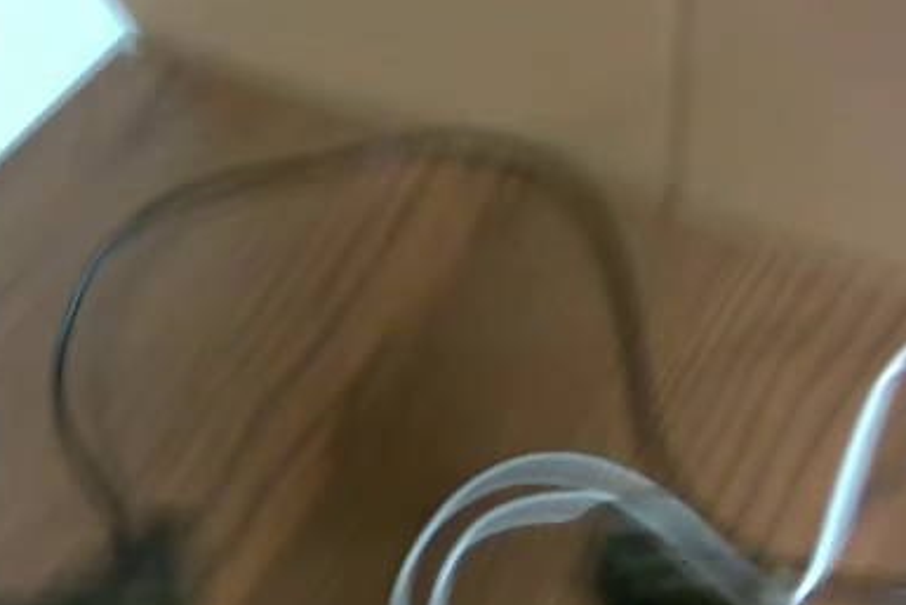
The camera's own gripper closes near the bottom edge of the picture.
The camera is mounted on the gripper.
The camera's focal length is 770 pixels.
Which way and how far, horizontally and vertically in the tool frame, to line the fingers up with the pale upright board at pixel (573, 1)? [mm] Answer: right: 73 mm, then up: 56 mm
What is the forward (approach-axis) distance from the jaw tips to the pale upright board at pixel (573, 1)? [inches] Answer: about 9.3 in
